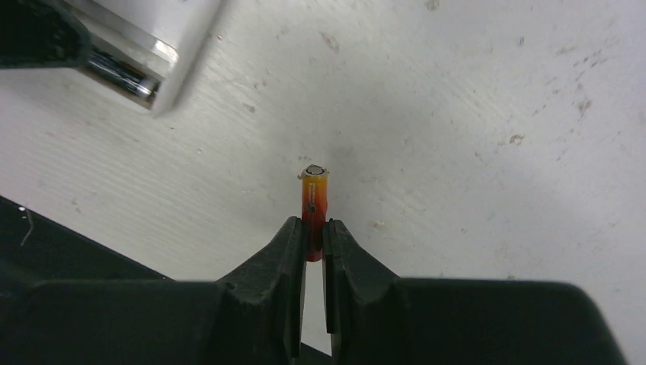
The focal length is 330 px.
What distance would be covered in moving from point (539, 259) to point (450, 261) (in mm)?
55

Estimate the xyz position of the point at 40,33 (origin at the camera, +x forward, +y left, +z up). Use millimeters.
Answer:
(88, 76, 40)

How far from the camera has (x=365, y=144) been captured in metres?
0.16

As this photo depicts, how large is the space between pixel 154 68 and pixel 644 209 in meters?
0.26

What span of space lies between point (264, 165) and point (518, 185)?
133 mm

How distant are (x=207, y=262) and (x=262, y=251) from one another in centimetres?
10.1

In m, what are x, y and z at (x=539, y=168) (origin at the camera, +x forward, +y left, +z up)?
(0.170, -0.114, 0.007)

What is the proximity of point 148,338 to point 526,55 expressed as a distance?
0.17 m

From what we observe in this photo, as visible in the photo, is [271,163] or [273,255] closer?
[273,255]

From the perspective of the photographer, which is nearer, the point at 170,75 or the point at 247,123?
the point at 170,75

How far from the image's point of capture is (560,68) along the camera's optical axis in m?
0.15

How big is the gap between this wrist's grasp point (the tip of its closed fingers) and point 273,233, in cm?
4.0

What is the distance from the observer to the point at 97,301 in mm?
32

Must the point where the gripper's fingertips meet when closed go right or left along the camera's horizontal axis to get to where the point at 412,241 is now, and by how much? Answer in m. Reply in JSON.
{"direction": "right", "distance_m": 0.055}

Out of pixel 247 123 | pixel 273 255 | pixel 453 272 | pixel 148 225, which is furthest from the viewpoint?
pixel 453 272

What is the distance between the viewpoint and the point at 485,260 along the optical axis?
0.640 ft

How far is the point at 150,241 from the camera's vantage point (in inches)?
7.09

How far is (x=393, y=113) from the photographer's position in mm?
155

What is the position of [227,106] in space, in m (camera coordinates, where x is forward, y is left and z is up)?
(0.151, 0.043, 0.035)

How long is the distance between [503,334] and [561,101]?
0.549 ft

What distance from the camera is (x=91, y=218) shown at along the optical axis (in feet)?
0.57

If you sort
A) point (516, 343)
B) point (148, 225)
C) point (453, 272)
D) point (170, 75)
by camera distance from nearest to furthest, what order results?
1. point (516, 343)
2. point (170, 75)
3. point (148, 225)
4. point (453, 272)

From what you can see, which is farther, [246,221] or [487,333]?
[246,221]

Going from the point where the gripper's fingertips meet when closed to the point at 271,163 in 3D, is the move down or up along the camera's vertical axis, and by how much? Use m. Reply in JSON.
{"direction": "up", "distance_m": 0.027}

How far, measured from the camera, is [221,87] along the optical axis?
5.80 inches

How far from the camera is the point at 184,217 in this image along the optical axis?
0.17 m

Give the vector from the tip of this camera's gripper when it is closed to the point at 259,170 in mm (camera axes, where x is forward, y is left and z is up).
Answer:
(16, 27, 24)
